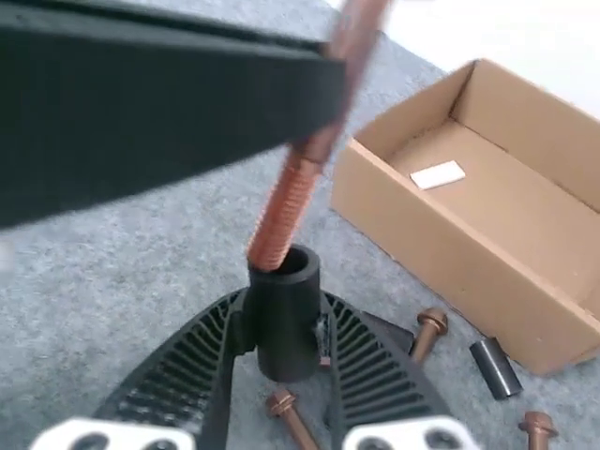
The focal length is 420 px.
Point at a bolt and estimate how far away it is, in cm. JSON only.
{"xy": [538, 426], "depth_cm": 24.2}
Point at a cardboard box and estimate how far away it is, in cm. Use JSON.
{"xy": [501, 280], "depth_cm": 25.3}
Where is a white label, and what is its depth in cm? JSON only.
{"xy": [448, 172], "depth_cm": 37.2}
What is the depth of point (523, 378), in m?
0.274
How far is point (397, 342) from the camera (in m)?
0.259
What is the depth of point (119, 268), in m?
0.280
